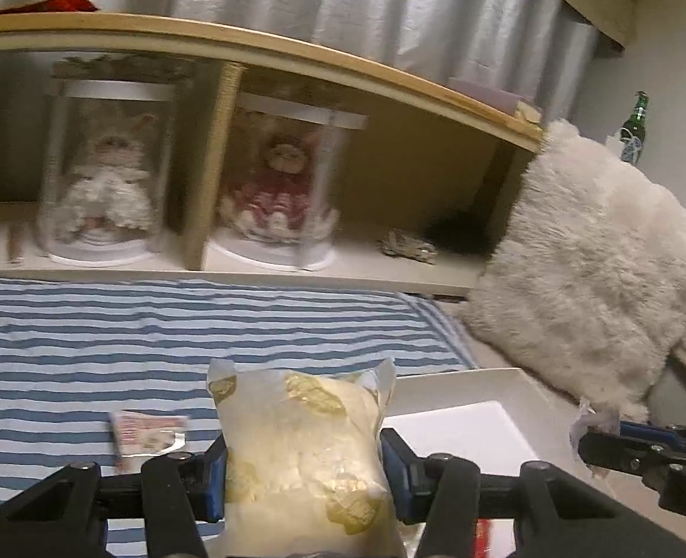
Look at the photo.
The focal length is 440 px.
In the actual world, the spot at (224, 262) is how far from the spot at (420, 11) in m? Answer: 0.634 meters
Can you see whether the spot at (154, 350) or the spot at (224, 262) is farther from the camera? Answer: the spot at (224, 262)
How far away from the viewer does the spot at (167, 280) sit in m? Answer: 0.496 meters
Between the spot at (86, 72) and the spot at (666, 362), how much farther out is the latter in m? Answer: 0.196 meters
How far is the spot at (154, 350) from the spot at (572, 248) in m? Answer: 0.536 meters
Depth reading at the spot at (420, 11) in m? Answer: 0.758 meters
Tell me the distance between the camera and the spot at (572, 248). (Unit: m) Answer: 0.557 meters
